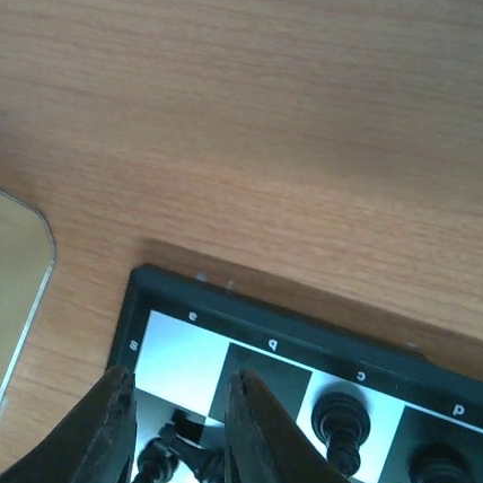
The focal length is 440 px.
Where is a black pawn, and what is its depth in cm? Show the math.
Position in the image: (341, 421)
Edge pixels: (323, 442), (370, 419)
Span in the image = sqrt((370 - 323)^2 + (442 - 419)^2) = 52 px
Actual span ≈ 1.7 cm
Distance = focal length * actual span / span in the image = 440 * 1.7 / 52 = 14.4 cm
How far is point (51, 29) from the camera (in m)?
0.203
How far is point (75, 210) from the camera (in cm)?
20.2
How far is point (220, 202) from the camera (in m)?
0.183
